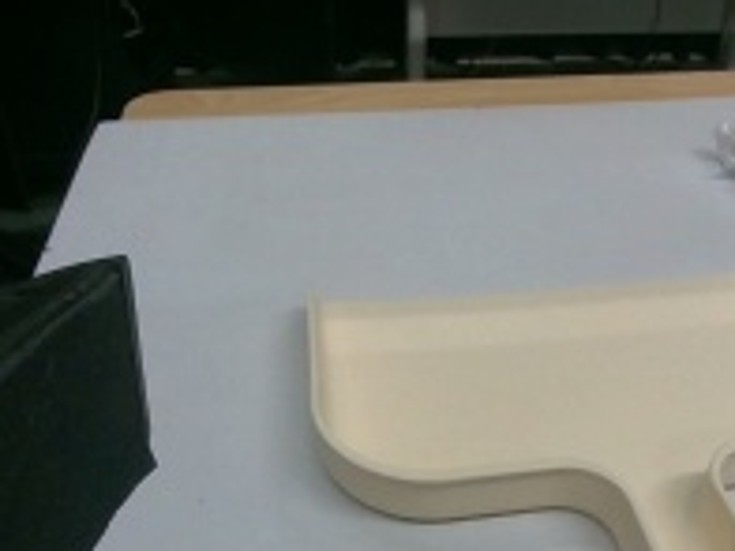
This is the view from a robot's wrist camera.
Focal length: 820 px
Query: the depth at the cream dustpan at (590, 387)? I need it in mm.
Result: Roughly 254 mm from the viewpoint.
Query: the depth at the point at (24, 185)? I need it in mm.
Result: Roughly 1529 mm from the viewpoint.
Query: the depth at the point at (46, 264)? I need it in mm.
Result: Roughly 332 mm from the viewpoint.
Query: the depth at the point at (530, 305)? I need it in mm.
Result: Roughly 289 mm from the viewpoint.
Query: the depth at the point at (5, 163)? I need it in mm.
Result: Roughly 1456 mm from the viewpoint.
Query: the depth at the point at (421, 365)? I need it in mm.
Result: Roughly 268 mm from the viewpoint.
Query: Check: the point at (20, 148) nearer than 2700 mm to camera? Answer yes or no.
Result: yes
